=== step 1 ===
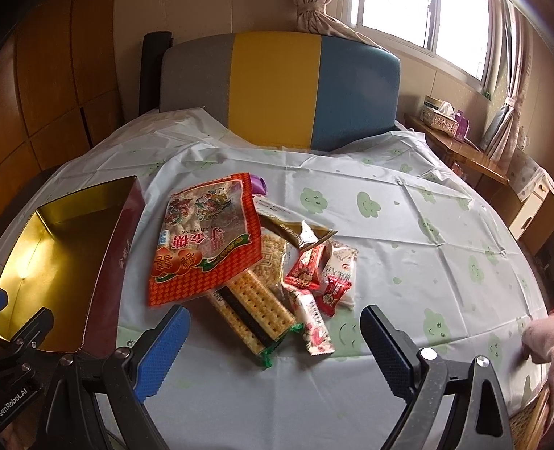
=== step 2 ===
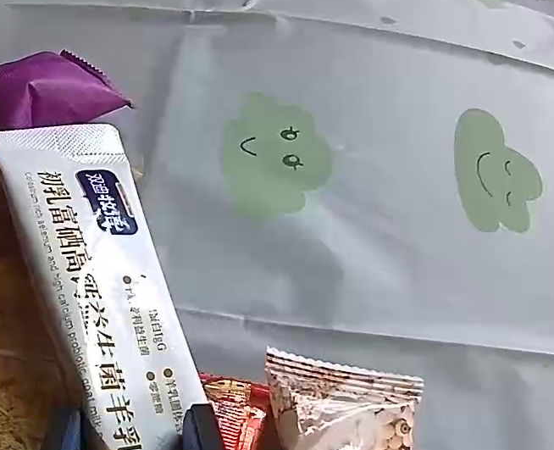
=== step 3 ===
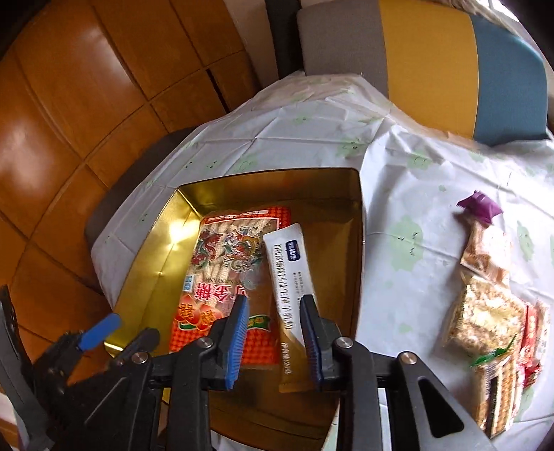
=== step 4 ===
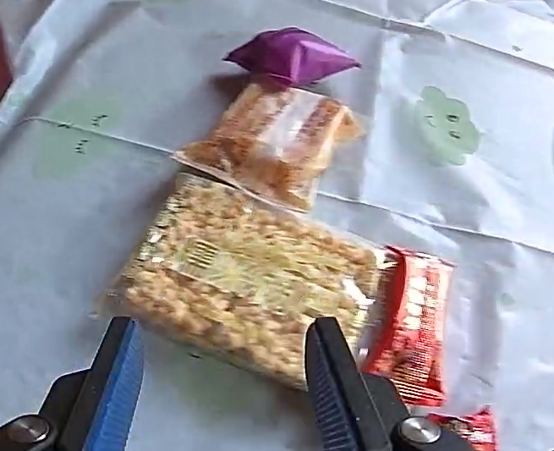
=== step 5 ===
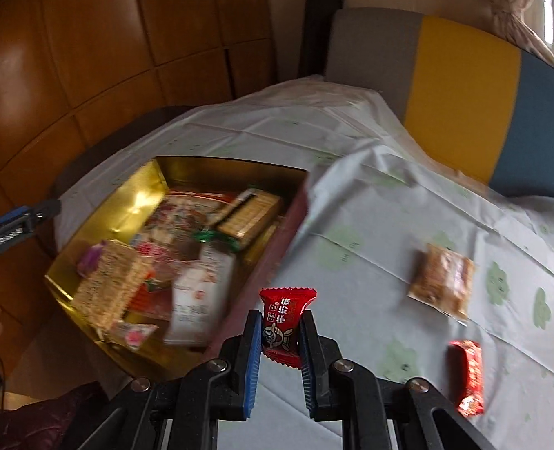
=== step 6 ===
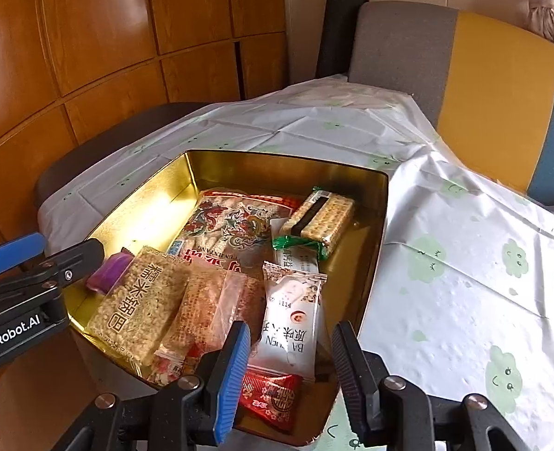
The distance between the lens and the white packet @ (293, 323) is 18.7 centimeters.
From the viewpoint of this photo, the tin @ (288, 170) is 34.4 centimeters away.
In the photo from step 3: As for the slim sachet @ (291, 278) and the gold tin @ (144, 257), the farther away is the gold tin.
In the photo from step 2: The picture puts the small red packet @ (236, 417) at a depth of 13.4 centimeters.
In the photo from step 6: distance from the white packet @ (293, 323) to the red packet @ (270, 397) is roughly 5.4 centimeters
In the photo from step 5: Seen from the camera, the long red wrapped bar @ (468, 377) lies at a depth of 14.5 centimeters.
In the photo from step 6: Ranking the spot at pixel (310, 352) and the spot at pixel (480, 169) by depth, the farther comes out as the spot at pixel (480, 169).
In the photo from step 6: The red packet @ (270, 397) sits 15.1 centimeters from the camera.
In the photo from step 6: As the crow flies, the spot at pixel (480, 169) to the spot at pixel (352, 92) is 50.2 centimeters.
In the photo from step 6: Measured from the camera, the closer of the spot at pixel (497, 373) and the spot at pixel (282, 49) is the spot at pixel (497, 373).
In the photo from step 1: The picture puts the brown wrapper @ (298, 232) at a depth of 20.5 centimeters.
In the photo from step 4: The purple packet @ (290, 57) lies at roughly 28.3 centimeters from the camera.
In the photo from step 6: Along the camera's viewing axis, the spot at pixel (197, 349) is 17.9 centimeters out.
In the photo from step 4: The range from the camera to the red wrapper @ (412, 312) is 21.9 centimeters.
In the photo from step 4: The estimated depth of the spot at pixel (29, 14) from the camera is 34.2 centimeters.
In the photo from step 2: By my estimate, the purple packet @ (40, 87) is 18.3 centimeters from the camera.
